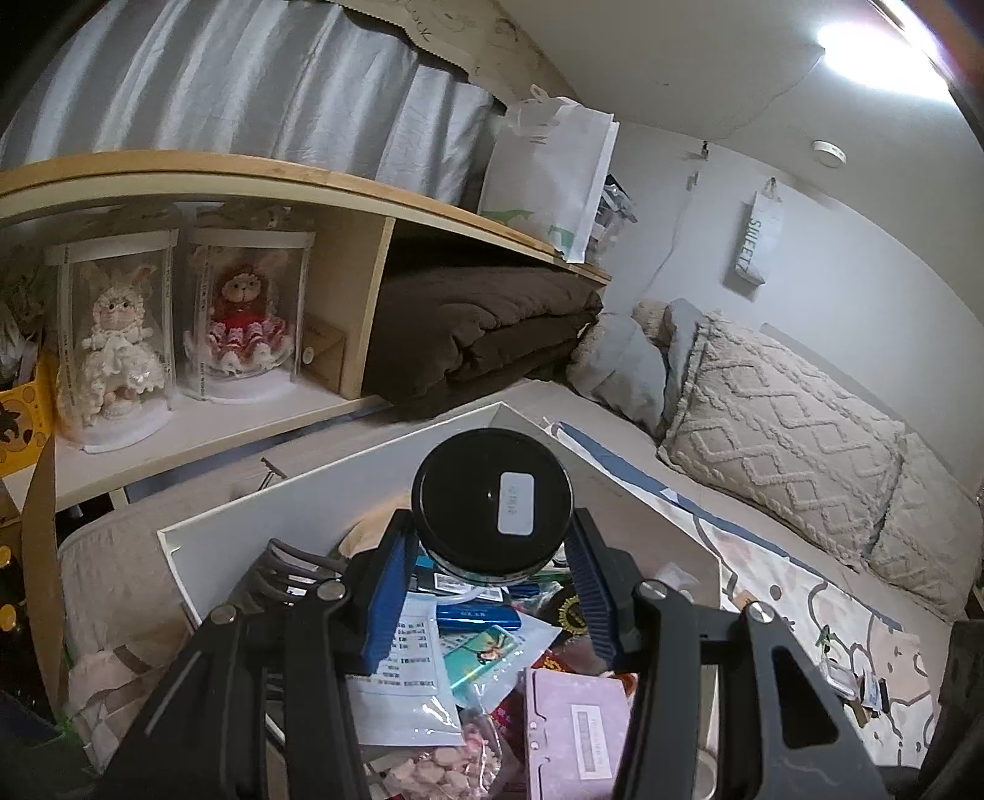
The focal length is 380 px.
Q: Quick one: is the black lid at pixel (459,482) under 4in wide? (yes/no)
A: Yes
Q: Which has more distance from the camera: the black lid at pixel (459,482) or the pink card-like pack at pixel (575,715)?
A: The pink card-like pack
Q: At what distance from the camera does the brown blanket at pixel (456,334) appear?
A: Approx. 19.3in
